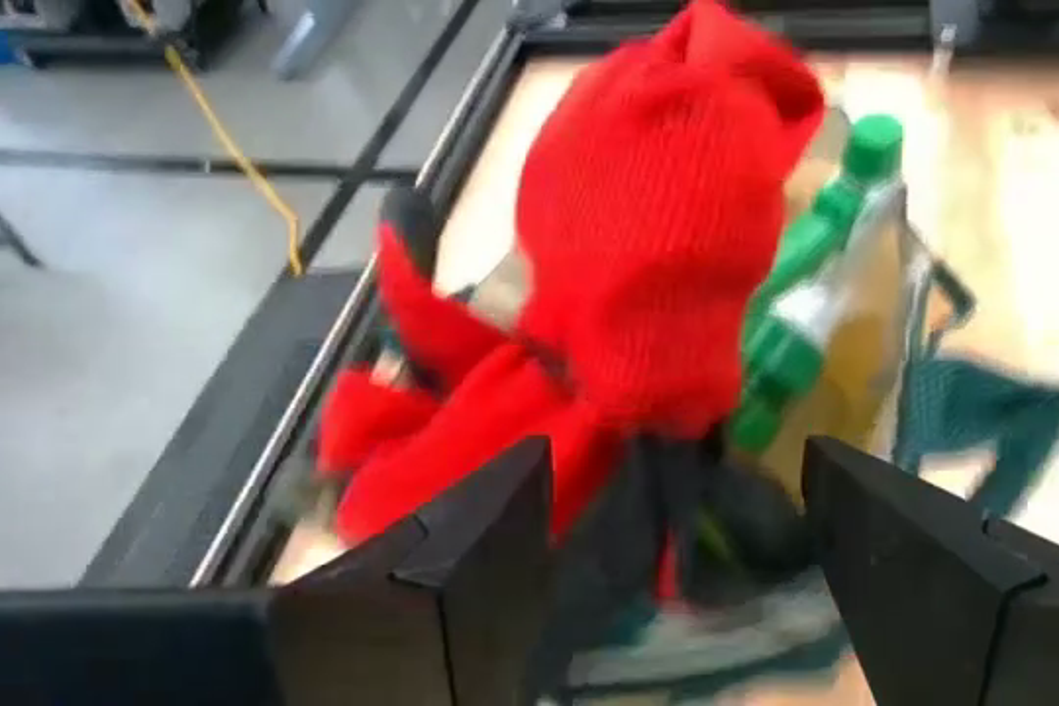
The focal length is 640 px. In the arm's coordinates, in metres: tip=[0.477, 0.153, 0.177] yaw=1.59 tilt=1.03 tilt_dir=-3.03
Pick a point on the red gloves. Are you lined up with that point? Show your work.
Red gloves: at (659, 257)
Going straight down, the gripper lands at: (688, 492)
Offset right in the image ≈ 0.000 m
Offset up in the image ≈ 0.026 m
Image right, in the arm's axes = (cos(yaw), sin(yaw)) = (cos(1.59), sin(1.59)) = (-0.019, 1.000)
Image up, in the arm's axes = (-sin(yaw), cos(yaw)) = (-1.000, -0.019)
Move = offset right · image right + offset up · image up = 0.000 · (-0.019, 1.000) + 0.026 · (-1.000, -0.019) = (-0.026, 0.000) m
New position = tip + move = (0.477, 0.153) + (-0.026, 0.000) = (0.451, 0.153) m
Distance to move = √((-0.026)² + 0.000²) = 0.026 m
Lined up (within 0.02 m)? 0.026 ≥ 0.02, so no
